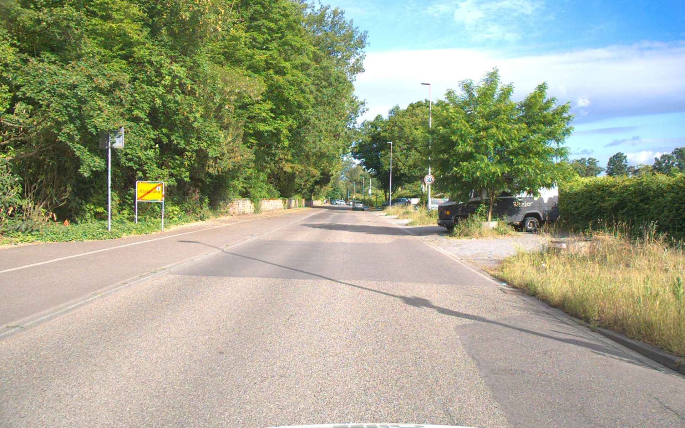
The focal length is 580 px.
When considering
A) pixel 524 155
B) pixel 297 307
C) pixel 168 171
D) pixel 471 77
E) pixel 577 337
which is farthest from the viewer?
pixel 168 171

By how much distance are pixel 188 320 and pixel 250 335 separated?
1.05 m

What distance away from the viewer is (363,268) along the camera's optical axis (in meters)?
12.3

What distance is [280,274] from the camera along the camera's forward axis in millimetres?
11070

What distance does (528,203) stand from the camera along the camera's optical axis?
25.6m

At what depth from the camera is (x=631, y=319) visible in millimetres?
6658

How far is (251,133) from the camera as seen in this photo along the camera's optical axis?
138 ft

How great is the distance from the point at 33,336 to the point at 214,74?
60.7ft

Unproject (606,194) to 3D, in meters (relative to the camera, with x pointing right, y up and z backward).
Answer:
(10.11, 0.58, -22.55)

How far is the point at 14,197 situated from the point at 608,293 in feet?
48.9

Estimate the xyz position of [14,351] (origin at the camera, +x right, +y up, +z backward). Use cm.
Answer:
(-324, -130, -559)

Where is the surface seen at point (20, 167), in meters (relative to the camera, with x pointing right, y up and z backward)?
(-10.53, 1.31, -18.50)

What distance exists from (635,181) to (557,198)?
447 cm

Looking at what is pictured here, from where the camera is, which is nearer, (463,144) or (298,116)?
(463,144)

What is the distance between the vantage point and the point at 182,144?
23118 millimetres

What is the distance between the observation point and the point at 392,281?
1040 cm

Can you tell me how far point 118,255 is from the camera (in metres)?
12.9

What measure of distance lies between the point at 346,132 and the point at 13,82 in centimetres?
4988

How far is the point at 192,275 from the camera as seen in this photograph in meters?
10.8

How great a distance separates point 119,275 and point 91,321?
3.23m

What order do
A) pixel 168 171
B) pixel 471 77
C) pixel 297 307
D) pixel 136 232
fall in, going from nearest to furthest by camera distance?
pixel 297 307
pixel 136 232
pixel 471 77
pixel 168 171

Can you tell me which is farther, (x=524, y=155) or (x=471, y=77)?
(x=471, y=77)

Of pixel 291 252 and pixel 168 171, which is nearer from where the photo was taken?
pixel 291 252
